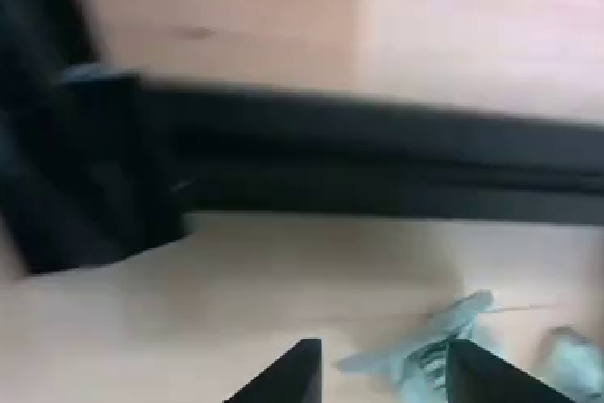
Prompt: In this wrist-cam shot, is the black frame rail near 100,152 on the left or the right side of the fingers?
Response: left

